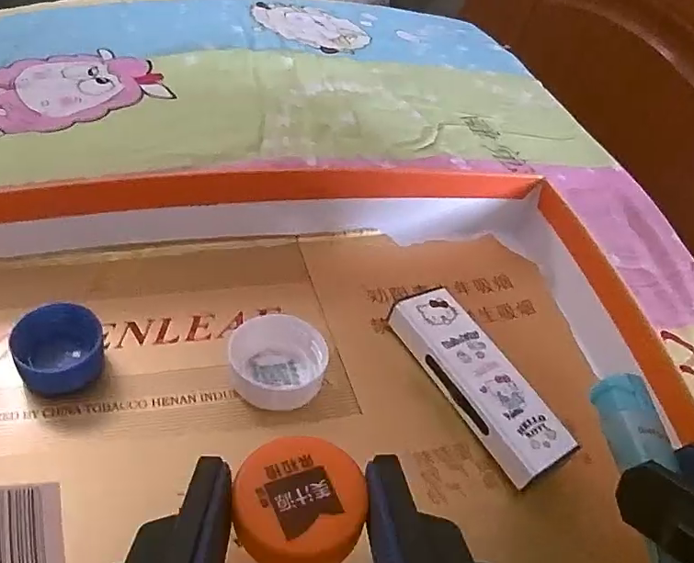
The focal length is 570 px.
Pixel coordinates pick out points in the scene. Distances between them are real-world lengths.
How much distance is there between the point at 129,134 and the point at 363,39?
0.223m

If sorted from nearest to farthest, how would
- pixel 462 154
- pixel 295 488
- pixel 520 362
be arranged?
pixel 295 488 → pixel 520 362 → pixel 462 154

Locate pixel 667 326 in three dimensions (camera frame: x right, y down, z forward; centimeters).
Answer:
(16.2, 1.9, 25.1)

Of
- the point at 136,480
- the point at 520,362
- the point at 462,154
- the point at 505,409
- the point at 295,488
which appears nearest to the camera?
the point at 295,488

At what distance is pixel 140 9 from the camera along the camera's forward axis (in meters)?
0.390

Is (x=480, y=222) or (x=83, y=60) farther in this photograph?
(x=83, y=60)

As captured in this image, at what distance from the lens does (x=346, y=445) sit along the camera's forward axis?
0.537 feet

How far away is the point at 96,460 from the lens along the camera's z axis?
0.143 meters

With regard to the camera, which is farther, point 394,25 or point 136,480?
point 394,25

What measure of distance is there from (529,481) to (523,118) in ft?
0.940

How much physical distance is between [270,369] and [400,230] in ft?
0.318

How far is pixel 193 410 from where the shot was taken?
0.531ft

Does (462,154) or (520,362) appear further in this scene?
(462,154)

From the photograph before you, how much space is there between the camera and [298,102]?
314 mm

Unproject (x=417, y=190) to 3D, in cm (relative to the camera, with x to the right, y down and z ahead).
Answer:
(2.9, -3.8, 23.0)

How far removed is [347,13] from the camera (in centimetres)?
45.4

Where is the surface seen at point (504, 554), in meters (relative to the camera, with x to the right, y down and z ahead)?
(0.049, 0.081, 0.151)

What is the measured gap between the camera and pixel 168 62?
325 millimetres

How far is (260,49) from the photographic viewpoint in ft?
1.174

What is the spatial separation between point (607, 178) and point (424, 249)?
18.4cm

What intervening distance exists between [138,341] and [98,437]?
38 mm

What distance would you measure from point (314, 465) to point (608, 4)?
0.739 m

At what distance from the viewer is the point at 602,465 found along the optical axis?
181 mm
